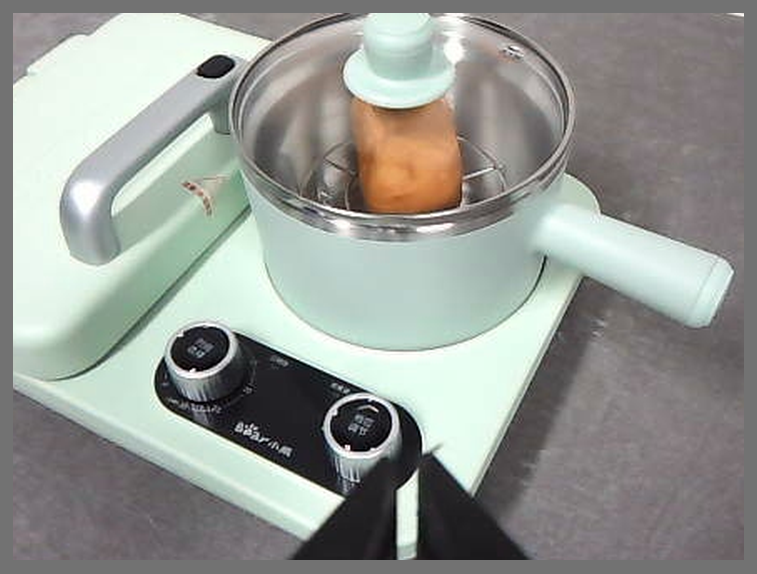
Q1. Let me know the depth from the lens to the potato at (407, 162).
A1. Depth: 341 mm.

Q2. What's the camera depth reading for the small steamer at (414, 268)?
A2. It's 319 mm away.

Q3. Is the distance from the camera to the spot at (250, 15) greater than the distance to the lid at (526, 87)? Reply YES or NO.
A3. YES

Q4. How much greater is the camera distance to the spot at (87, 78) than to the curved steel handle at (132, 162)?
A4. 109 mm farther.

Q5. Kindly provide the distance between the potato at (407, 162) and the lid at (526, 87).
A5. 74 mm

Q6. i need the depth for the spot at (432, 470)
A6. 112 mm from the camera.

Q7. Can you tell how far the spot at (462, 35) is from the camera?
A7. Around 370 mm.

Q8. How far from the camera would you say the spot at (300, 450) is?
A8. It's about 329 mm away.

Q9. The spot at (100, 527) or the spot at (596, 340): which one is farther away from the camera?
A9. The spot at (596, 340) is the farther one.

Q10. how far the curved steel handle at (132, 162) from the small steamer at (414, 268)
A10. About 145 mm, straight-line.

